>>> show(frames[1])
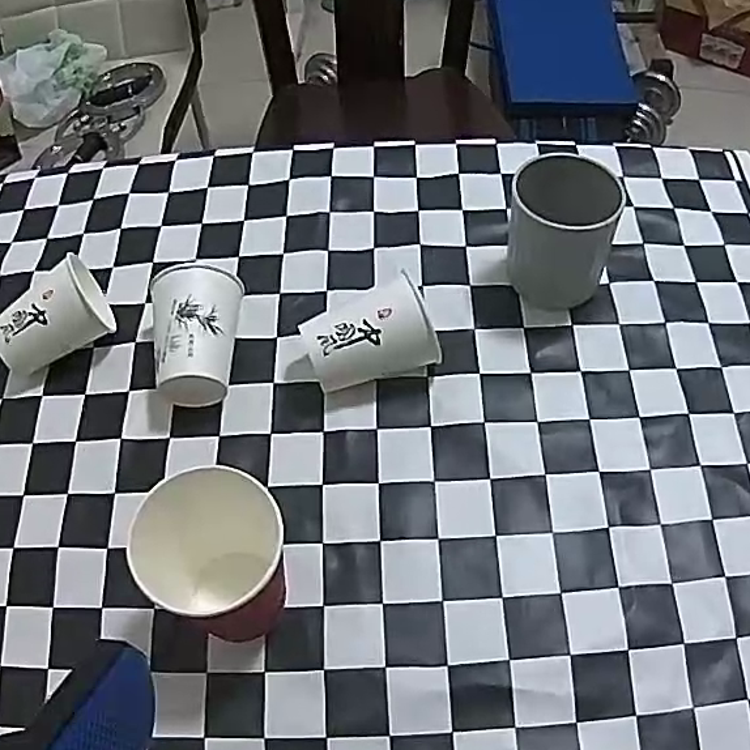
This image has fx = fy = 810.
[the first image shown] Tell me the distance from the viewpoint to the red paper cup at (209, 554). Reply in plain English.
The camera is separated from the red paper cup at (209, 554) by 44.1 cm.
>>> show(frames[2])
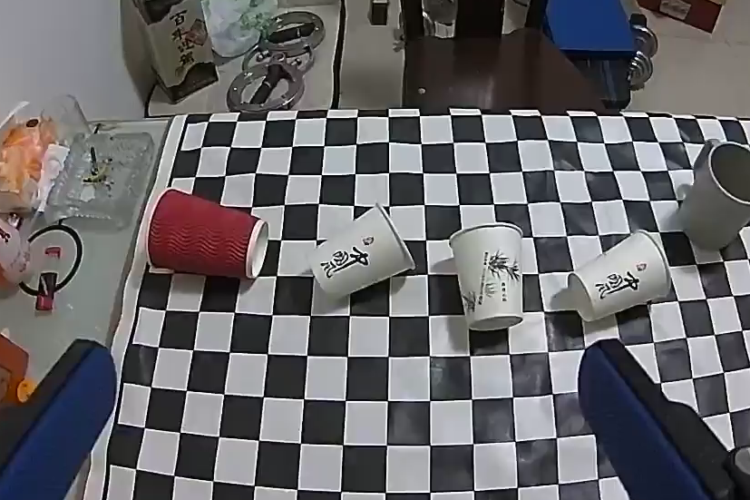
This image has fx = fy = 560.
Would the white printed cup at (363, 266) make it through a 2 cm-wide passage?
no
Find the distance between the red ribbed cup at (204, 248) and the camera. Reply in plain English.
The camera is separated from the red ribbed cup at (204, 248) by 53.1 cm.
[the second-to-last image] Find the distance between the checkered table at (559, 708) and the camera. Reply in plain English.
The depth at the checkered table at (559, 708) is 48.3 cm.
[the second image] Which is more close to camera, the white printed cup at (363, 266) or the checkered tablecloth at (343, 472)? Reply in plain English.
Of the white printed cup at (363, 266) and the checkered tablecloth at (343, 472), the lower depth value goes to the checkered tablecloth.
